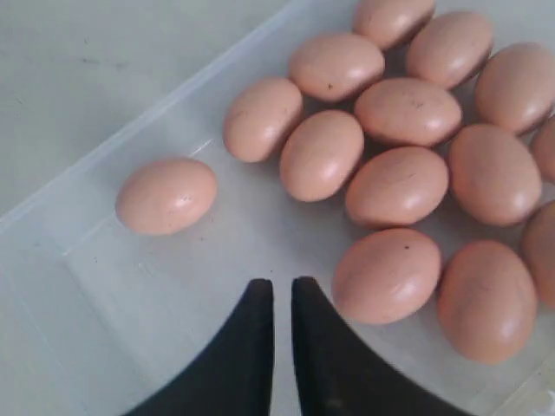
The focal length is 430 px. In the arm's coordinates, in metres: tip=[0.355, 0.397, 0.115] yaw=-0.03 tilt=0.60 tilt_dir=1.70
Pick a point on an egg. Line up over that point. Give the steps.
Egg: pixel (387, 276)
Going straight down, the gripper lands at: (298, 301)
Gap right in the image ≈ 0.043 m
Gap up in the image ≈ 0.013 m
Image right, in the arm's axes = (cos(yaw), sin(yaw)) = (cos(-0.03), sin(-0.03)) = (1.000, -0.030)
Image up, in the arm's axes = (-sin(yaw), cos(yaw)) = (0.030, 1.000)
Move = gap right × image right + gap up × image up = 0.043 × (1.000, -0.030) + 0.013 × (0.030, 1.000) = (0.043, 0.012) m
New position = tip + move = (0.355, 0.397) + (0.043, 0.012) = (0.398, 0.409) m
Length of the move = √(0.043² + 0.012²) = 0.045 m
Lined up before moving (within 0.02 m)? 0.045 ≥ 0.02, so no
